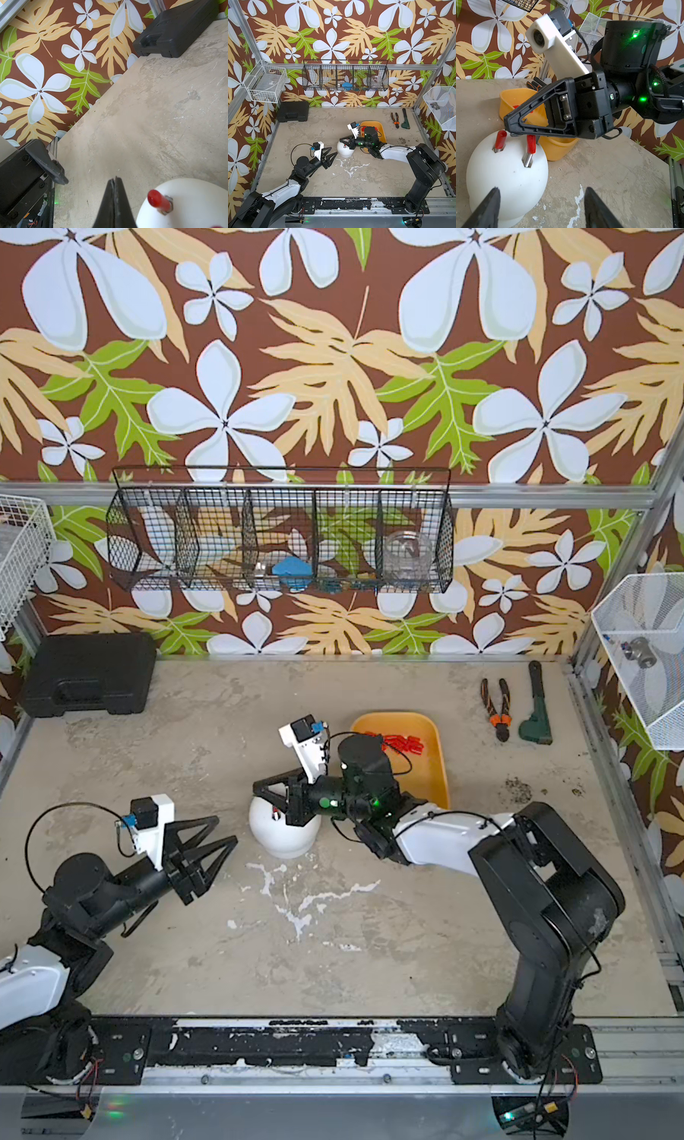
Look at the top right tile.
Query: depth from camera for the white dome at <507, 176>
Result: 165 mm
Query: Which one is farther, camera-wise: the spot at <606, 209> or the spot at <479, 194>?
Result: the spot at <479, 194>
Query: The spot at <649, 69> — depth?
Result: 218 mm
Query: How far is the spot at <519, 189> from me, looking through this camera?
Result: 169 mm
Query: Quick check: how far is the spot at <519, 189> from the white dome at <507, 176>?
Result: 20 mm
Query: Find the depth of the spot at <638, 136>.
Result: 761 mm
